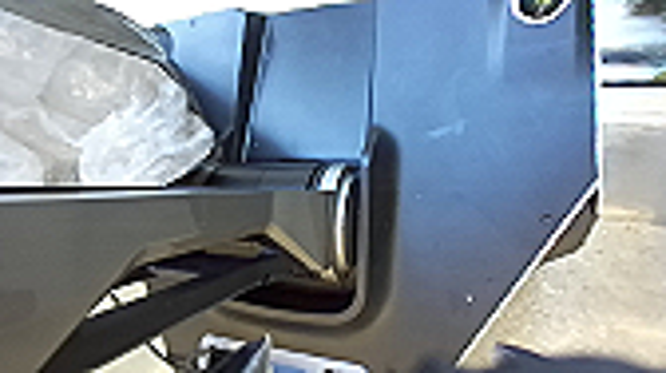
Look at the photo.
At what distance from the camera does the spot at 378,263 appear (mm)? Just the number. 407
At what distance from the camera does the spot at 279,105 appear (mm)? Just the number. 504
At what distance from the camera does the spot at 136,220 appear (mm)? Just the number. 168
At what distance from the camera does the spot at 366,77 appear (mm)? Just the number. 449
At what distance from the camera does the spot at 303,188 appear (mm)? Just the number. 358
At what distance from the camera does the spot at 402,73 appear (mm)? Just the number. 424
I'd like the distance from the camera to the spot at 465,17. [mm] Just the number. 404
